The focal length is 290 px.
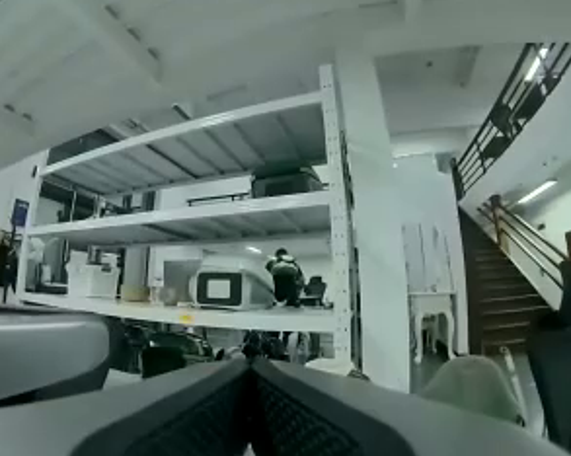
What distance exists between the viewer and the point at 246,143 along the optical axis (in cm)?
144.7

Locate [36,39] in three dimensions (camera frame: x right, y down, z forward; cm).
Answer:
(-190.0, -145.1, 155.2)

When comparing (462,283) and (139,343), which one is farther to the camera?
(462,283)

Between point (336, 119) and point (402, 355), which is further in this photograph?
point (402, 355)

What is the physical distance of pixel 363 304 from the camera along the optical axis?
4.235ft

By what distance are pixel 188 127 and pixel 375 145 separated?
36.14 inches

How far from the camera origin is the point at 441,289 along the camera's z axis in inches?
117.71

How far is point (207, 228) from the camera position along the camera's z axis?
1500 mm

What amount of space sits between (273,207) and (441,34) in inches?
63.87

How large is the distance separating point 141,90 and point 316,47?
1.548m

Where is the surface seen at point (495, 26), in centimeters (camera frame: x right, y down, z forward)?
(136.0, -125.3, 142.9)

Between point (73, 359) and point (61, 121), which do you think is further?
point (61, 121)

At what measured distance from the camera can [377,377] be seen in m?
1.209

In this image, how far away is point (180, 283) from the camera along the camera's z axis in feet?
4.615

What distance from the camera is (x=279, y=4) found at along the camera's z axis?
64.25 inches

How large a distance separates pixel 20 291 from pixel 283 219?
1.727 metres

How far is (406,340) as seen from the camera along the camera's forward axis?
1207 mm

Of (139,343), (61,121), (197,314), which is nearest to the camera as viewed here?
(197,314)

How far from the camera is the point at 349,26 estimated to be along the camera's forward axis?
167.3 cm

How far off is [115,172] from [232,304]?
1204 millimetres

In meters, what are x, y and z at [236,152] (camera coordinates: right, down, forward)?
(-0.263, -0.409, 1.546)

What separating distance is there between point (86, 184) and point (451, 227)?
3.502 meters

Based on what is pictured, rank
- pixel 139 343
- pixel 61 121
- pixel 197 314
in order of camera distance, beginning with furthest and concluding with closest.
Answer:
1. pixel 61 121
2. pixel 139 343
3. pixel 197 314
